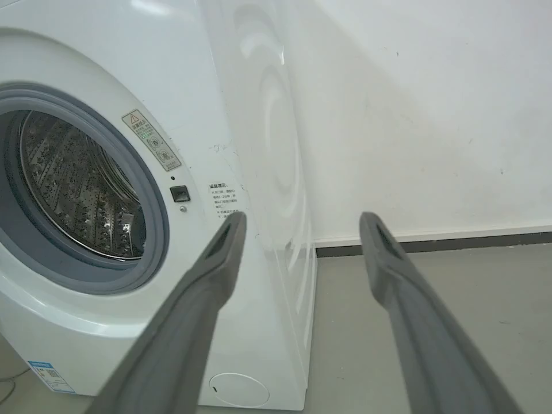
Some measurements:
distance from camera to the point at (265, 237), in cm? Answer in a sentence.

The point at (265, 237) sits 39.5 cm from the camera.

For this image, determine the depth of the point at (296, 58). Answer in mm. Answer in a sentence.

Measured from the camera, the point at (296, 58) is 733 mm away.

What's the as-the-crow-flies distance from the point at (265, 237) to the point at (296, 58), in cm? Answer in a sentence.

The vector from the point at (265, 237) to the point at (296, 58) has a length of 55.1 cm.

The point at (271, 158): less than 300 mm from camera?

No.

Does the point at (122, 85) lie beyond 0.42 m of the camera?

No.

